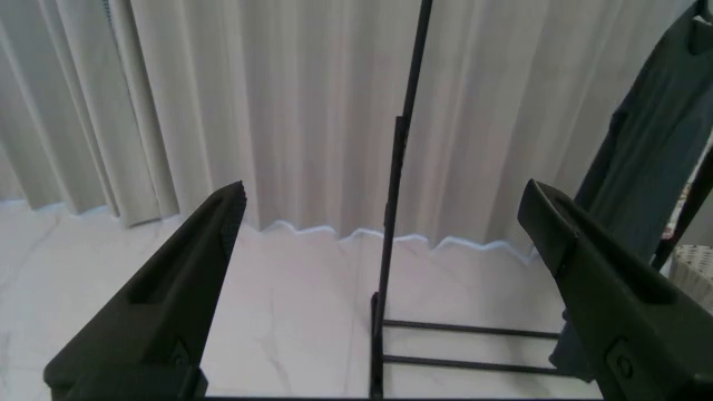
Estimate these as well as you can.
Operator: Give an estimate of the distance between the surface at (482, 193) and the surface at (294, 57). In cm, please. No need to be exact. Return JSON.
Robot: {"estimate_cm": 94}
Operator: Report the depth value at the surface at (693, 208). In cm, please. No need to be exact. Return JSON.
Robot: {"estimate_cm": 83}
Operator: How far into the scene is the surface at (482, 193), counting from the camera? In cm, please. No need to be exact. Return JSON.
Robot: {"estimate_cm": 155}
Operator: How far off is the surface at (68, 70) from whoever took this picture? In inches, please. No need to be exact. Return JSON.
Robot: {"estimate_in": 51}
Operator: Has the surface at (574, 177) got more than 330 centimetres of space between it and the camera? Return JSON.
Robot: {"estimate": false}
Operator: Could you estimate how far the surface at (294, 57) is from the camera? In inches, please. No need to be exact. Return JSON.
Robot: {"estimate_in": 52}
